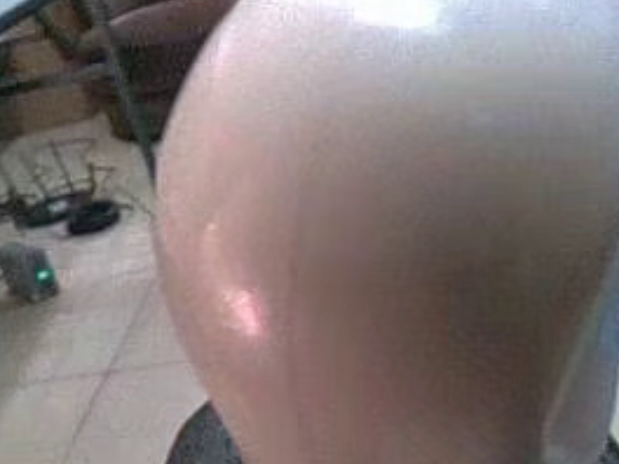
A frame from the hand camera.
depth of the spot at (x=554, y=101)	2.6 in
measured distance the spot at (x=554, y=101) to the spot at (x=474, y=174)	0.3 in
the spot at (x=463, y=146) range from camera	2.6 in
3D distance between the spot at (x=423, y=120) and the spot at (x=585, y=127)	0.5 in
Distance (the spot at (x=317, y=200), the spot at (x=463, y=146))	0.4 in
